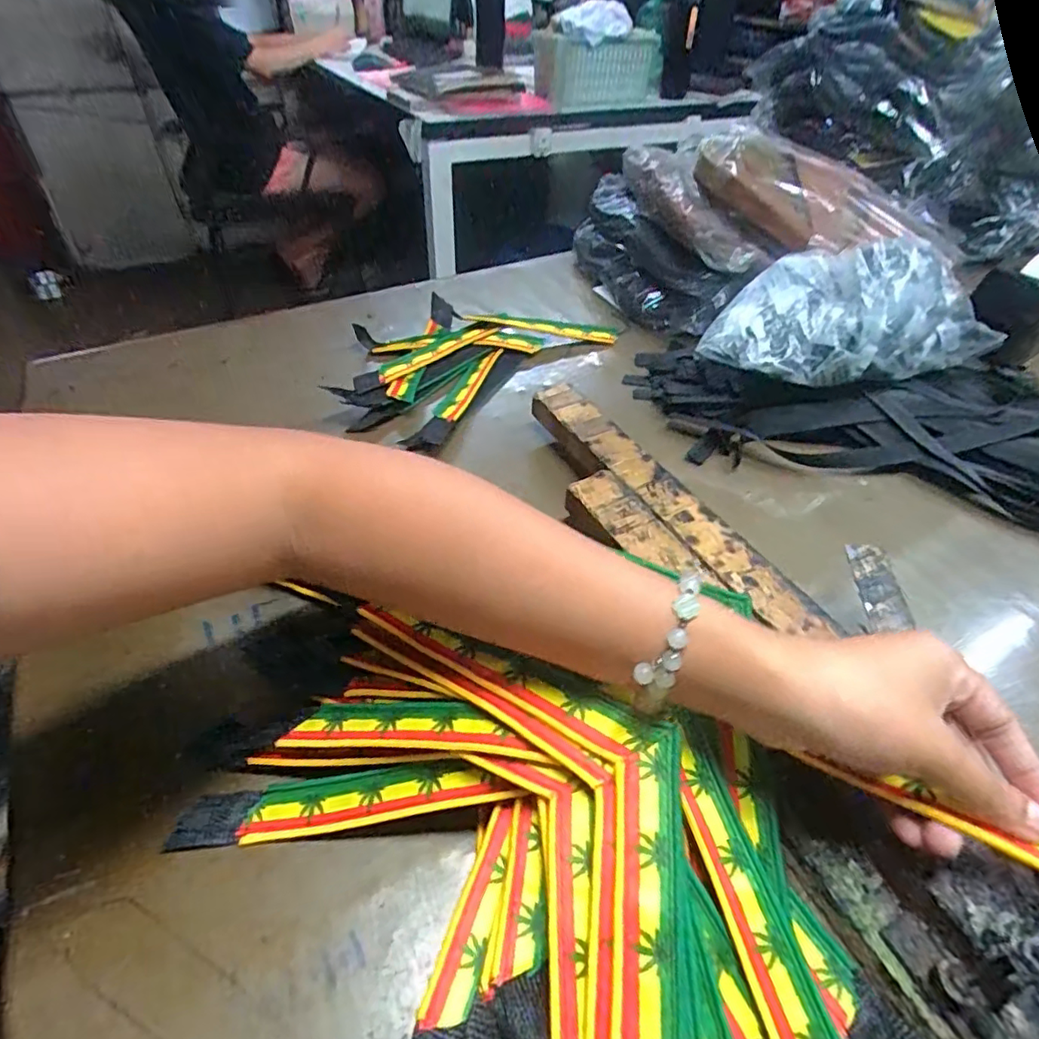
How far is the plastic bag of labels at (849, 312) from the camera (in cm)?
51.8
